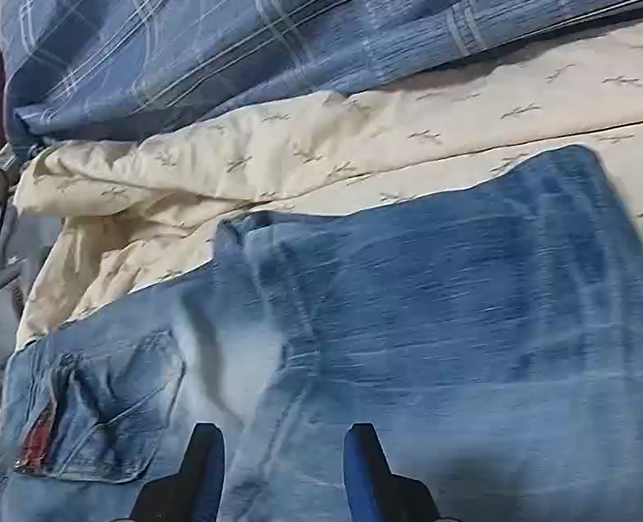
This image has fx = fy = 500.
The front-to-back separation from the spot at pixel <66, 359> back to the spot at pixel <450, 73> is 0.067 metres.
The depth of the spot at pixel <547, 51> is 0.326 metres.
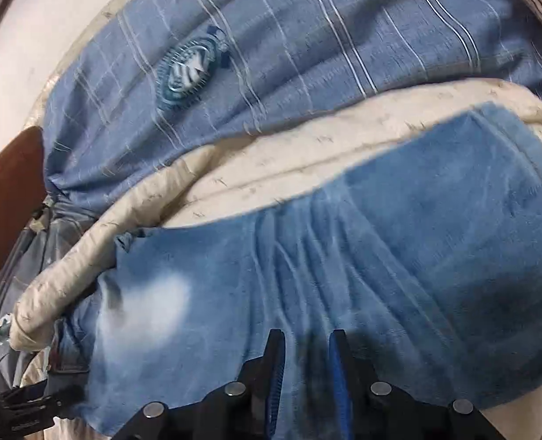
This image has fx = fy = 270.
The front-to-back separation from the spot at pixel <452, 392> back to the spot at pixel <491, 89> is 0.122 metres.
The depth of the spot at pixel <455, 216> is 0.115 metres.
